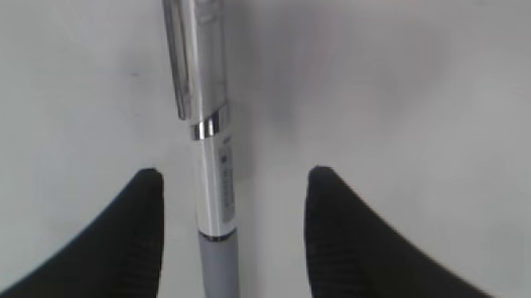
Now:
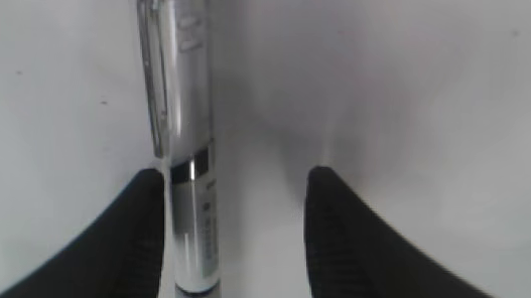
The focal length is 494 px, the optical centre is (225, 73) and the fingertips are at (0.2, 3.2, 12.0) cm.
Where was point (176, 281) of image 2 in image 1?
[198, 227]
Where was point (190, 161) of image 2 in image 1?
[209, 120]
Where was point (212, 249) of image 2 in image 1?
[229, 198]
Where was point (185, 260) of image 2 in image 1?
[206, 207]
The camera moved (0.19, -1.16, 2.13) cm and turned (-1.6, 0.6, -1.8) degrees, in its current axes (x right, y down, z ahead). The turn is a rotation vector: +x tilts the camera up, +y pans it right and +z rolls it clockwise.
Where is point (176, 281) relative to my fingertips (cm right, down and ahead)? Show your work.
In image 1: (198, 227)
Lens distortion: small
Corrected for the turn = (198, 227) rotated by (1.6, -0.6, 1.8) degrees = (188, 211)
Shift in y = 211 − 281 = -70 px
Pixels from centre = 211 − 73 = 138 px
Depth = (focal length × move down − pixels from centre × move ahead) / shift = (494 × (-1.16) − 138 × 2.13) / (-70) = (-573.04 − 293.94) / (-70) = -866.98 / (-70) = 12.4 cm
Right of the camera = (x − centre x) × depth / focal length = (176 − 225) × 12.4 / 494 = -1.2 cm
Down from the camera = (y − centre y) × depth / focal length = (281 − 73) × 12.4 / 494 = 5.2 cm
From the fingertips = (right, down, depth) − fingertips = (-1.2, 5.2, 12.4) − (0.2, 3.2, 12.0) = (-1.4, 2.0, 0.4) cm
Would closing now pinch that exact spot? no
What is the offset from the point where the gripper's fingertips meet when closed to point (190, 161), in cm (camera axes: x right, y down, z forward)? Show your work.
In image 1: (209, 120)
Lens distortion: small
Corrected for the turn = (209, 120) rotated by (1.6, -0.6, 1.8) degrees = (203, 106)
Shift in y = 106 − 161 = -55 px
Pixels from centre = 106 − 73 = 33 px
Depth = (focal length × move down − pixels from centre × move ahead) / shift = (494 × (-1.16) − 33 × 2.13) / (-55) = (-573.04 − 70.29) / (-55) = -643.33 / (-55) = 11.7 cm
Right of the camera = (x − centre x) × depth / focal length = (190 − 225) × 11.7 / 494 = -0.8 cm
Down from the camera = (y − centre y) × depth / focal length = (161 − 73) × 11.7 / 494 = 2.1 cm
From the fingertips = (right, down, depth) − fingertips = (-0.8, 2.1, 11.7) − (0.2, 3.2, 12.0) = (-1.0, -1.1, -0.3) cm
Would closing now pinch that exact spot? maybe
